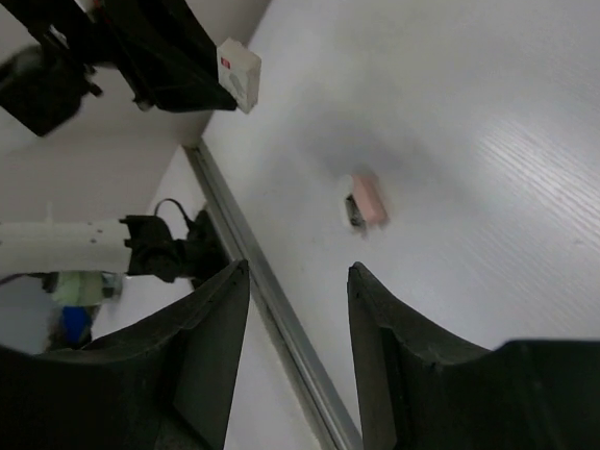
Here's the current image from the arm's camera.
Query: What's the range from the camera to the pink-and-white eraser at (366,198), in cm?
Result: 43.2 cm
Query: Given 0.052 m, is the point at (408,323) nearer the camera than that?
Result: no
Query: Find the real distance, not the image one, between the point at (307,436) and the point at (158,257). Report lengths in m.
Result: 0.307 m
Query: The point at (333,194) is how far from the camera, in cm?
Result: 50.0 cm
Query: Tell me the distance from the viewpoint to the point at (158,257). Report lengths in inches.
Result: 22.9 in
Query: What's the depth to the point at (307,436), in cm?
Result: 46.6 cm
